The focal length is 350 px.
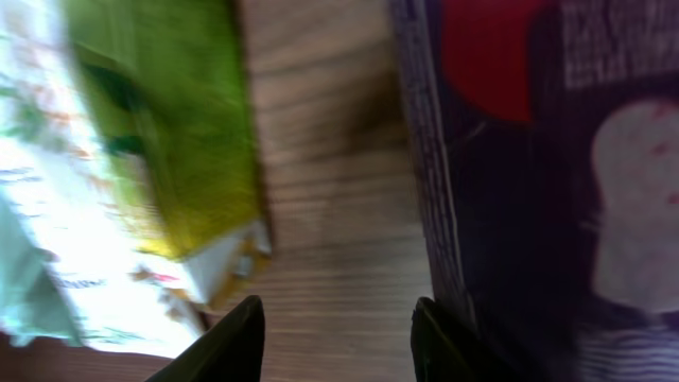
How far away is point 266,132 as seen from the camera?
0.426 feet

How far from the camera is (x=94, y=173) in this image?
0.310 ft

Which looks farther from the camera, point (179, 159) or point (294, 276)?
point (294, 276)

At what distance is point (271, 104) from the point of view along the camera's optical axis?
0.412ft

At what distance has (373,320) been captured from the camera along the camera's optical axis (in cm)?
14.3

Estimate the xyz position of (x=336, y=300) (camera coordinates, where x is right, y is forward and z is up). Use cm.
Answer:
(0.0, 14.6, -4.7)

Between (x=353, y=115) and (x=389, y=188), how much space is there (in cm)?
2.8

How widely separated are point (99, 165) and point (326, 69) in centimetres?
7.3

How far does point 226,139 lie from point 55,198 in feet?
0.219

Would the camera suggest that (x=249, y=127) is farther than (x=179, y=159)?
Yes

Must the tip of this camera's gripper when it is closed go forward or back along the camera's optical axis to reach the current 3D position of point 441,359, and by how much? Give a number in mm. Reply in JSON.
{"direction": "back", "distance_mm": 25}

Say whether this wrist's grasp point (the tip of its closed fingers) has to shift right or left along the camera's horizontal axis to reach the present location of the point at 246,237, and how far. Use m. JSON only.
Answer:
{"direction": "left", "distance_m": 0.033}

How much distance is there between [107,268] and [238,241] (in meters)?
0.062

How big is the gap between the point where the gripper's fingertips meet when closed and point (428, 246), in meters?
0.046

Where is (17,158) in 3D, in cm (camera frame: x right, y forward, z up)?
(-10.8, 11.6, 1.1)

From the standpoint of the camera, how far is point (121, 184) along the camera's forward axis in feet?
0.311

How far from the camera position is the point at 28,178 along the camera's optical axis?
0.391ft

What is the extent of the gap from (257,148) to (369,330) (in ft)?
0.292

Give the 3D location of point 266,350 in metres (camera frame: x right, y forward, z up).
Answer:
(-0.035, 0.171, -0.081)

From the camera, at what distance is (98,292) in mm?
143

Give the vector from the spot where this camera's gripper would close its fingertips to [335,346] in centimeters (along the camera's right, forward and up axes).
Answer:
(0.0, 6.0, -3.6)

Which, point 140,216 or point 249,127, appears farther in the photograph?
point 249,127

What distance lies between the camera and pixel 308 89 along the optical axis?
0.390 feet

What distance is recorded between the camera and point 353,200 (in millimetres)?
128
